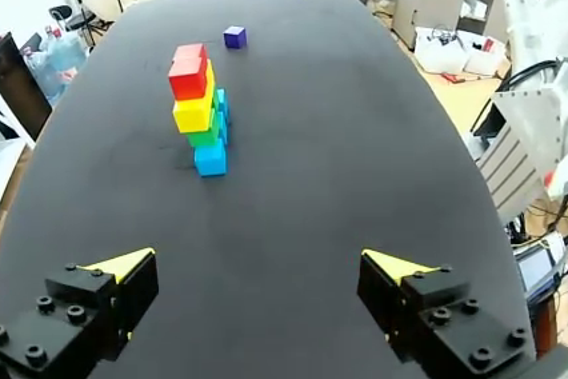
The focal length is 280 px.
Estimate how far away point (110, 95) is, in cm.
44.2
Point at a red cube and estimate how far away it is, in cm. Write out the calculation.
Pixel: (186, 75)
Edge pixels: (168, 79), (206, 79)
Apparent span = 206 − 168 = 38 px
Actual span ≈ 3.6 cm
Depth = focal length × actual span ÷ apparent span = 280 × 3.6 ÷ 38 = 26.5 cm
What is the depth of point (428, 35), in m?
1.638
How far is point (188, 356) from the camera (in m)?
0.194
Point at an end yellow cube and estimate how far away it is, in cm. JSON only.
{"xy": [192, 115], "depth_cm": 26.7}
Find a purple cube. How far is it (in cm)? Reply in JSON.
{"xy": [234, 35], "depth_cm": 47.7}
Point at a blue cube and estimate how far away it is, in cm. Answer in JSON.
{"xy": [210, 158], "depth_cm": 30.1}
